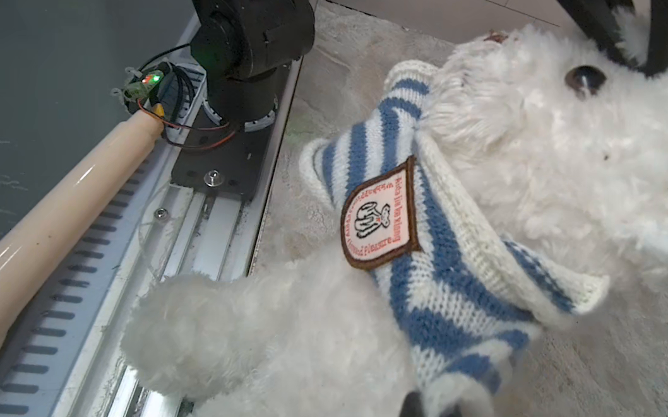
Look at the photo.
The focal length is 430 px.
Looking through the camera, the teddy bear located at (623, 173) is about 120 mm away.
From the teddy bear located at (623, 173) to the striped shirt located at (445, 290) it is 67 mm.
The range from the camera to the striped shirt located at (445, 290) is 124 mm.
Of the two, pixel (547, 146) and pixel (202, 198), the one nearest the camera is pixel (547, 146).
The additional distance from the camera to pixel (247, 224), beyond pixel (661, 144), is 290 mm.
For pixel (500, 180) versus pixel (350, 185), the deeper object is pixel (350, 185).
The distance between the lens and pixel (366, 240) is 144 mm.
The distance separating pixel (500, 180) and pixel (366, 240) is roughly 48 mm.
